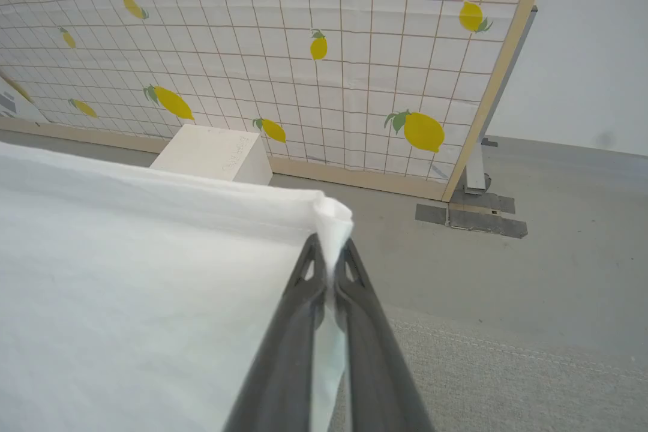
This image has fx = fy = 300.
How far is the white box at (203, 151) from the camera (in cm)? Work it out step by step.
True size ≈ 25.3 cm
Opposite edges: (165, 147), (267, 159)
Size in the image = √((267 − 165)² + (159 − 147)²) = 103 px
Distance from the camera = focal length × true size ÷ size in the image = 300 × 25.3 ÷ 103 = 73.7 cm
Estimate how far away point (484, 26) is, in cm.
41.4
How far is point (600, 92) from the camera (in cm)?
60.1
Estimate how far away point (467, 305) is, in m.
0.587
